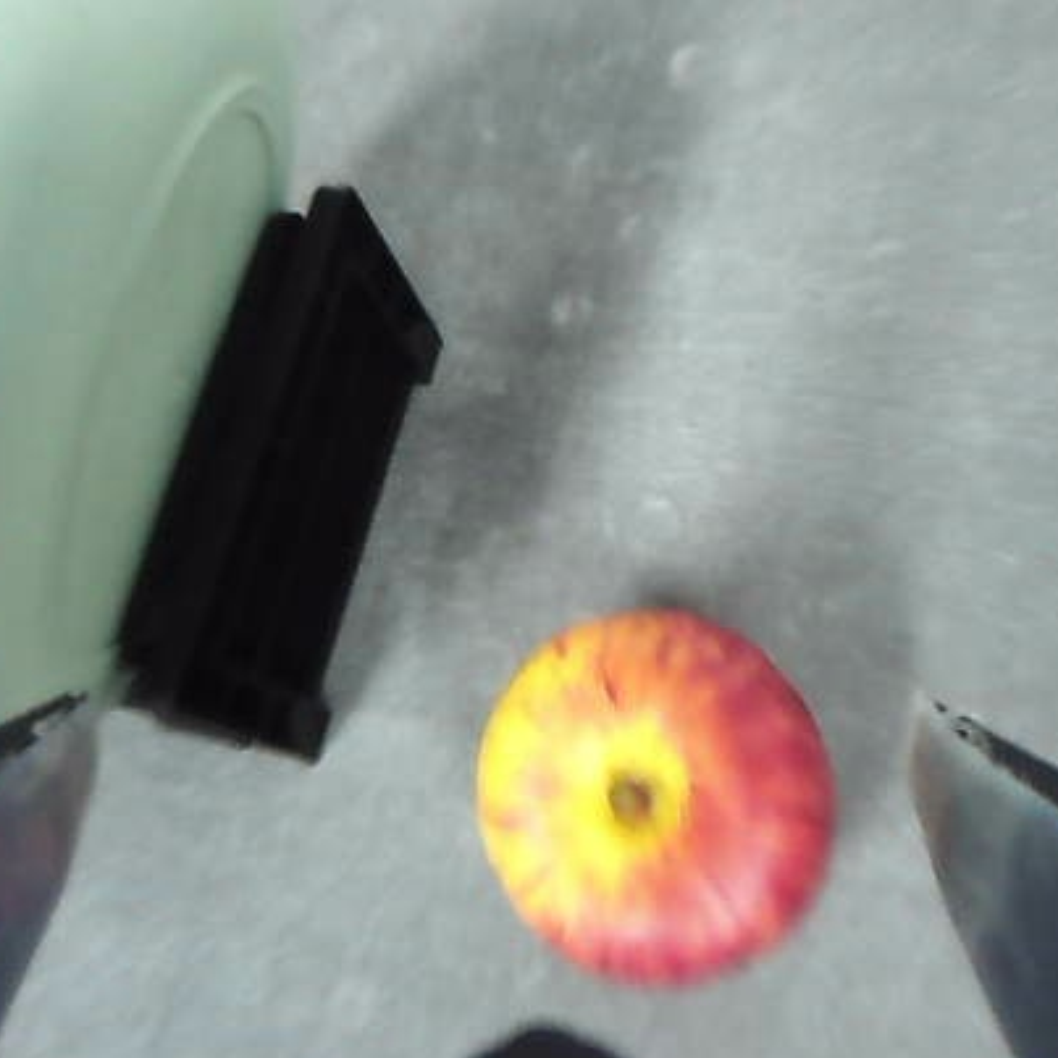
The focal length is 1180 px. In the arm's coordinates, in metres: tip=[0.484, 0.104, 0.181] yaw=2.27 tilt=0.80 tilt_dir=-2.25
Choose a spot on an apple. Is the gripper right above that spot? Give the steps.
Apple: at (652, 783)
Going straight down, the gripper lands at: (619, 840)
Offset right in the image ≈ 0.006 m
Offset up in the image ≈ 0.010 m
Image right, in the arm's axes = (cos(yaw), sin(yaw)) = (cos(2.27), sin(2.27)) = (-0.644, 0.765)
Image up, in the arm's axes = (-sin(yaw), cos(yaw)) = (-0.765, -0.644)
Move = offset right × image right + offset up × image up = 0.006 × (-0.644, 0.765) + 0.010 × (-0.765, -0.644) = (-0.012, -0.002) m
New position = tip + move = (0.484, 0.104) + (-0.012, -0.002) = (0.472, 0.102) m
Length of the move = √((-0.012)² + (-0.002)²) = 0.012 m
Lined up (within 0.02 m)? 0.012 < 0.02, so yes
